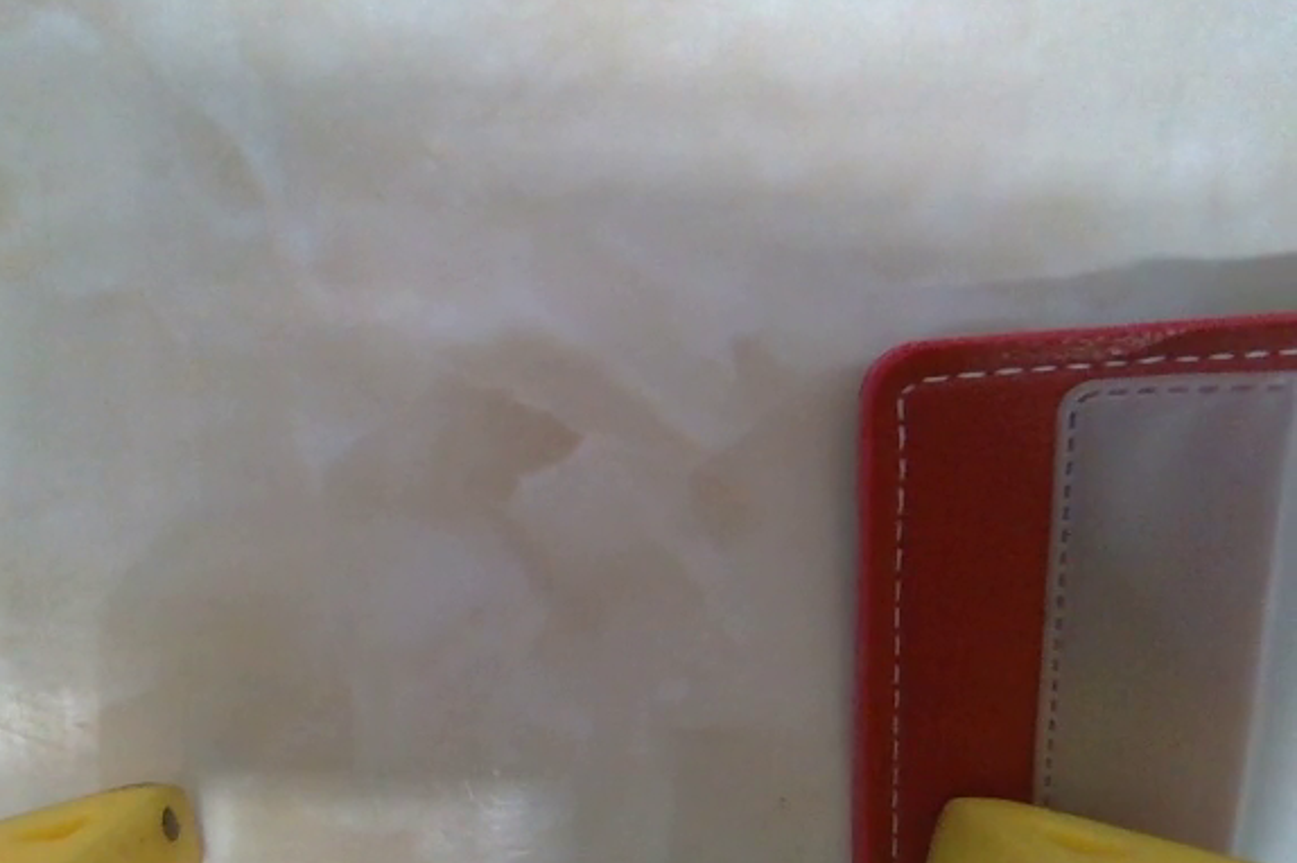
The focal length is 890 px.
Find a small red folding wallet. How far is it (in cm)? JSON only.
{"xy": [1074, 493], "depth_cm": 8.3}
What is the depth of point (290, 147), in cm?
7.8
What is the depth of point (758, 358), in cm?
8.2
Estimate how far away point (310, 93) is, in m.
0.077
